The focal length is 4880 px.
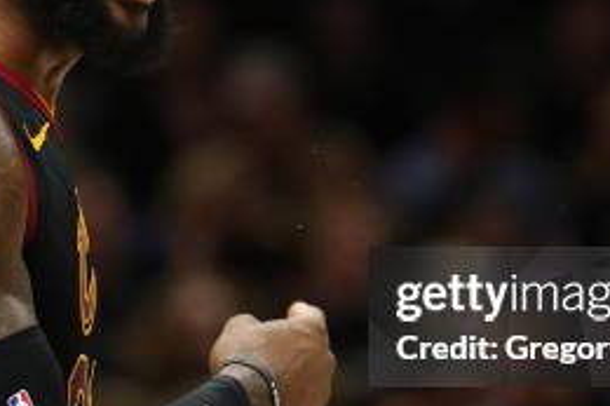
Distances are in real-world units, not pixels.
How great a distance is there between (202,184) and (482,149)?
1237 mm

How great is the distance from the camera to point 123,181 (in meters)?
11.4

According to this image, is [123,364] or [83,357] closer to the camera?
[83,357]

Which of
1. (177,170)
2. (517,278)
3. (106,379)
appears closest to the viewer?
(517,278)

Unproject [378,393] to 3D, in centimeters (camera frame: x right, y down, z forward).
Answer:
(12, 30, 769)

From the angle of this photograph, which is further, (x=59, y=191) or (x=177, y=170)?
(x=177, y=170)

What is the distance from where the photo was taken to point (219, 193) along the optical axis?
10.0 m

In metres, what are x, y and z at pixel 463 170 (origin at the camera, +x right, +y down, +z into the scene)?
(0.35, -0.07, 10.65)

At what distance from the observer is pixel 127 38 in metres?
6.75

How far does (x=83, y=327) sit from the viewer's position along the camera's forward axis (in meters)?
6.56

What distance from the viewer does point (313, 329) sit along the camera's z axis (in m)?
7.05

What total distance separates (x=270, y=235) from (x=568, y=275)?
1702 mm

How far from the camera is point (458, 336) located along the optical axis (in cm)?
711

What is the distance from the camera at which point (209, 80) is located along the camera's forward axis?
13.0 m

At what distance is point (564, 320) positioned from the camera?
7097 millimetres

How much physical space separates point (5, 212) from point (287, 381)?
1004 millimetres

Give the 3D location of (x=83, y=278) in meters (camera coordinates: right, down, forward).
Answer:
(-0.30, 0.10, 6.55)

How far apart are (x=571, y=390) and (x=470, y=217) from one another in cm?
173

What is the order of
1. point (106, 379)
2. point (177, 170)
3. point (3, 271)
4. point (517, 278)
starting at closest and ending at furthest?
point (3, 271) → point (517, 278) → point (106, 379) → point (177, 170)

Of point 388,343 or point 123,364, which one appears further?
point 123,364

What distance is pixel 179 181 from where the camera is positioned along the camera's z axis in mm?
10552

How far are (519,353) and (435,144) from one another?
4683mm

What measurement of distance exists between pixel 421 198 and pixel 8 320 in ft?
13.0
